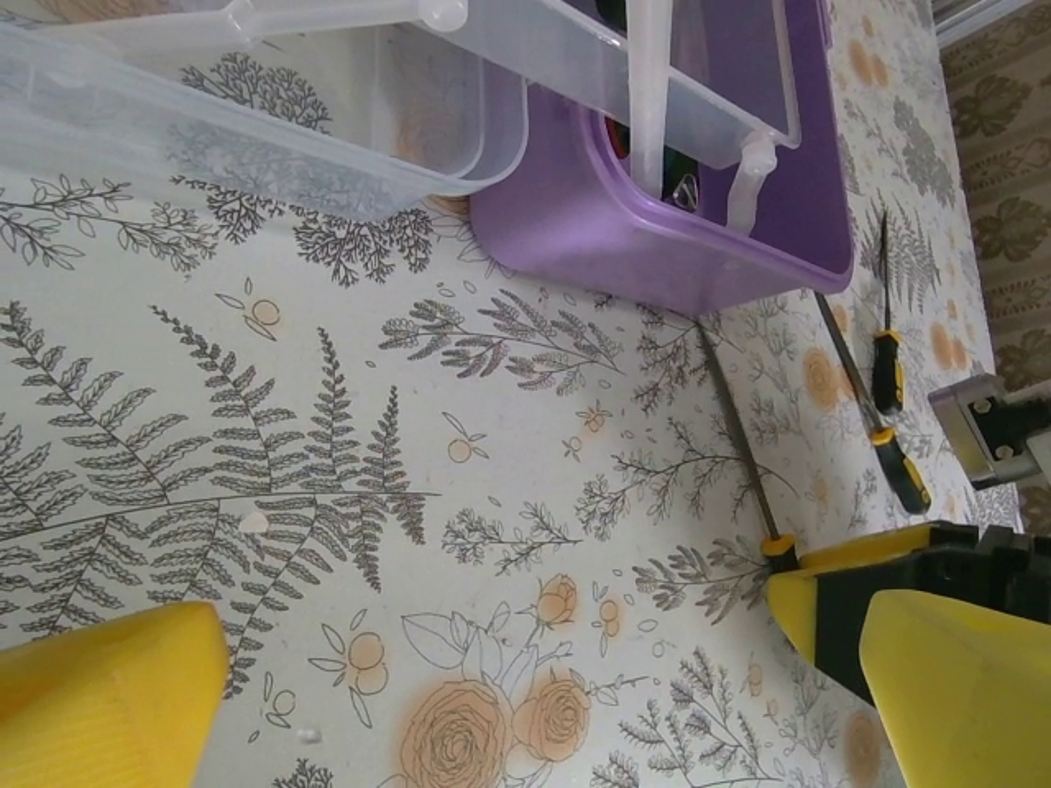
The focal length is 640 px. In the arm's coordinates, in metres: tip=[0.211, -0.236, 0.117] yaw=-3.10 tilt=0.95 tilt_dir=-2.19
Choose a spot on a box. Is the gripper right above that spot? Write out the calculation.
Box: pixel (657, 247)
Spot straight below the gripper: (291, 599)
Gap right in the image ~ 0.086 m
Gap up in the image ~ 0.105 m
Image right, in the arm's axes = (cos(yaw), sin(yaw)) = (cos(-3.10), sin(-3.10)) = (-0.999, -0.042)
Image up, in the arm's axes = (-sin(yaw), cos(yaw)) = (0.042, -0.999)
Move = gap right * image right + gap up * image up = 0.086 * (-0.999, -0.042) + 0.105 * (0.042, -0.999) = (-0.082, -0.109) m
New position = tip + move = (0.211, -0.236) + (-0.082, -0.109) = (0.129, -0.345) m
Distance to move = sqrt((-0.082)**2 + (-0.109)**2) = 0.136 m
Lined up (within 0.02 m)? 0.136 >= 0.02, so no
